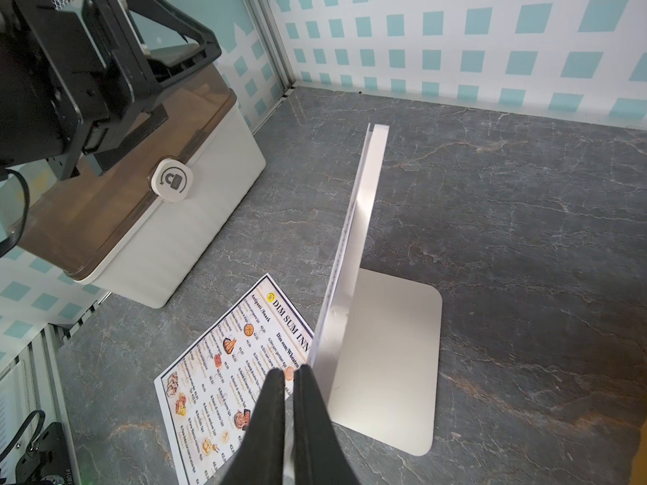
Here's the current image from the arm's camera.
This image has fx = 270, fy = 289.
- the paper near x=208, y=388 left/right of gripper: left
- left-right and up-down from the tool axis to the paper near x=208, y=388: left by 104 mm, then down by 225 mm
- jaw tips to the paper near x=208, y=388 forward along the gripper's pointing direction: 162 mm
